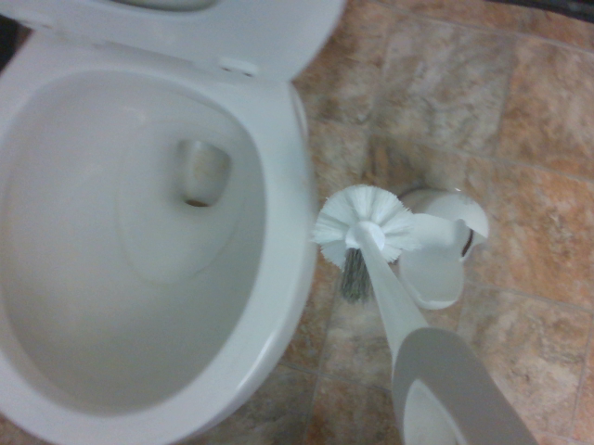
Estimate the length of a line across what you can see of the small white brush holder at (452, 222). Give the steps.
Real size: about 15.3 cm
Edge pixels: (436, 308), (447, 192)
Size in pixels = sqrt((447 - 436)^2 + (308 - 192)^2) = 117 px
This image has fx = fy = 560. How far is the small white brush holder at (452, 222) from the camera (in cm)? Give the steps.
Depth = focal length * real size / size in pixels = 560 * 15.3 / 117 = 73.2 cm
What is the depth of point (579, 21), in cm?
88.8
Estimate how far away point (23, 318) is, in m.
0.60
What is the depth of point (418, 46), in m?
0.90
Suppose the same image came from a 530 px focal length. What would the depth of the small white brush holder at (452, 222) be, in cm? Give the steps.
Depth = focal length * real size / size in pixels = 530 * 15.3 / 117 = 69.3 cm
